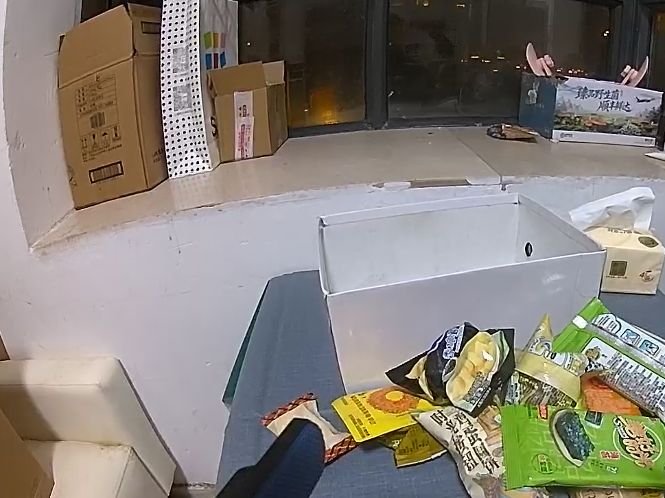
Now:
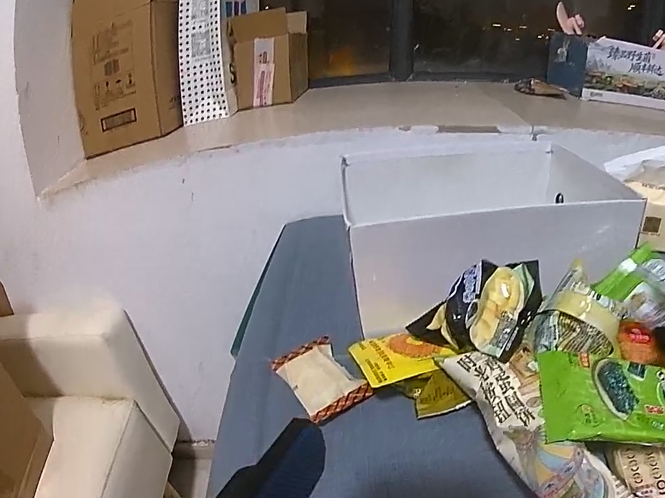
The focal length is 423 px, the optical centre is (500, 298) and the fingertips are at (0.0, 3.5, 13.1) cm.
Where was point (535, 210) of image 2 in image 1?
[503, 269]
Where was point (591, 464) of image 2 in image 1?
out of view
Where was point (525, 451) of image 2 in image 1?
[491, 495]
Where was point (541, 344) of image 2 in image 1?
[506, 400]
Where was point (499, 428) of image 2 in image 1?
[468, 475]
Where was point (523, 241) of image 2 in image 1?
[493, 297]
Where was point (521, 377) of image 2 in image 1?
[488, 430]
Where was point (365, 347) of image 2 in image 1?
[347, 402]
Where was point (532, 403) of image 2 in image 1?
[497, 453]
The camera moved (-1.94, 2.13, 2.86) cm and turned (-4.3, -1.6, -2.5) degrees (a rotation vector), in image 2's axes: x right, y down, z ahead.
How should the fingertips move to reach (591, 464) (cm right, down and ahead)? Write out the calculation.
In image 1: out of view, so can't triangulate
Depth by eye ~ 23.0 cm
Right of the camera ~ 5.4 cm
Down from the camera ~ 9.7 cm
From the fingertips = (right, down, depth) - fingertips = (5.4, 9.7, 23.0) - (0.0, 3.5, 13.1) = (5.4, 6.2, 9.9) cm
Between the fingers? no
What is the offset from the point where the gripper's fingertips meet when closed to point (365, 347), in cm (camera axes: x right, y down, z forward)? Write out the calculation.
In image 1: (347, 402)
Lens distortion: too large to triangulate
Depth by eye ~ 33.5 cm
Right of the camera ~ -11.1 cm
Down from the camera ~ 4.1 cm
From the fingertips = (right, down, depth) - fingertips = (-11.1, 4.1, 33.5) - (0.0, 3.5, 13.1) = (-11.1, 0.6, 20.4) cm
Between the fingers? no
